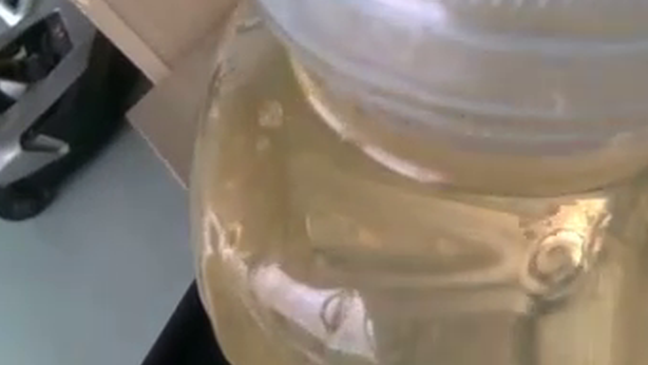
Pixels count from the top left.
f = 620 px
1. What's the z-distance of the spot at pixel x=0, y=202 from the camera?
About 1.73 m
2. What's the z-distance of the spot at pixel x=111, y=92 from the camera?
About 1.73 m
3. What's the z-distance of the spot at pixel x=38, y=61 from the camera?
About 1.75 m
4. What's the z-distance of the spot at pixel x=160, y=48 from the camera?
About 0.66 m
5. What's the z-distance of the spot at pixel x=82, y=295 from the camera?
About 1.53 m
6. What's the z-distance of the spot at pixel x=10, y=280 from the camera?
About 1.67 m
